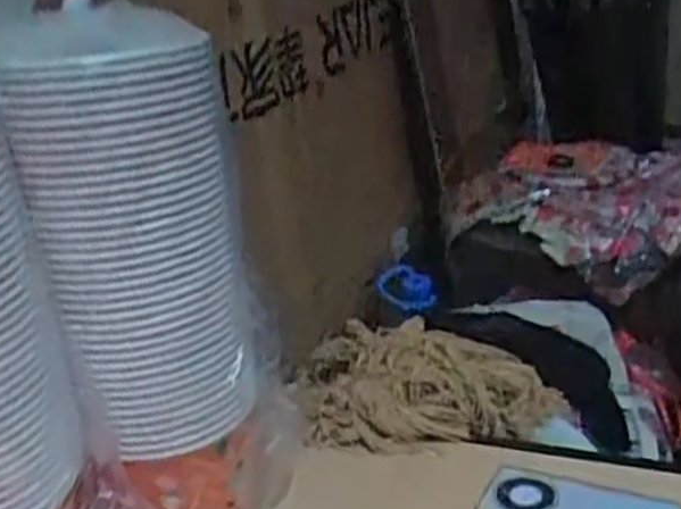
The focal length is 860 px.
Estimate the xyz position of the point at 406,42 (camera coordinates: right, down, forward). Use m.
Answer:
(0.108, -0.346, 1.420)

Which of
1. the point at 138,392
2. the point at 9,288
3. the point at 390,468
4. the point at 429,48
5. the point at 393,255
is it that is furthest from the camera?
the point at 393,255

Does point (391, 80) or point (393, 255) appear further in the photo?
point (393, 255)

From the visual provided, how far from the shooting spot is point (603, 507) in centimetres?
75.1

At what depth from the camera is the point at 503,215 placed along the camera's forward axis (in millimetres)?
1556

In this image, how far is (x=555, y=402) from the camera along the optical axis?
37.54 inches

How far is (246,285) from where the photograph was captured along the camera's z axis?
2.203 feet

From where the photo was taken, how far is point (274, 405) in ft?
2.456

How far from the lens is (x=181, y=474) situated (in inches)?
26.26

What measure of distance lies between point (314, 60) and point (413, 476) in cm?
76.3

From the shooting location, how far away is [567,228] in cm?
155.3

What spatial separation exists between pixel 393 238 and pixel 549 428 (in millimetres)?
899

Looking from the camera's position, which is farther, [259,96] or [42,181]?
[259,96]

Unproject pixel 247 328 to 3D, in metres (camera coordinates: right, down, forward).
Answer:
(-0.074, 0.059, 0.683)

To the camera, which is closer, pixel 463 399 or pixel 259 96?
pixel 463 399

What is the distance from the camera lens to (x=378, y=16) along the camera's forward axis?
1.414 m

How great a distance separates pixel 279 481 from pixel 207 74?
1.182 feet

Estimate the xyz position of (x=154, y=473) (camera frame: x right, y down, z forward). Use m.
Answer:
(-0.143, 0.168, 0.656)

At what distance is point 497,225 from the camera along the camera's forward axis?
4.978 ft

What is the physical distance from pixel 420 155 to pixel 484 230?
18.8 cm

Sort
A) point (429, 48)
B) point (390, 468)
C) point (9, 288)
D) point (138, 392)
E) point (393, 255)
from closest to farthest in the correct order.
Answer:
1. point (9, 288)
2. point (138, 392)
3. point (390, 468)
4. point (429, 48)
5. point (393, 255)

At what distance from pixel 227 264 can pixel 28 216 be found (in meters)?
0.143

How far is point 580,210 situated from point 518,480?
0.892m
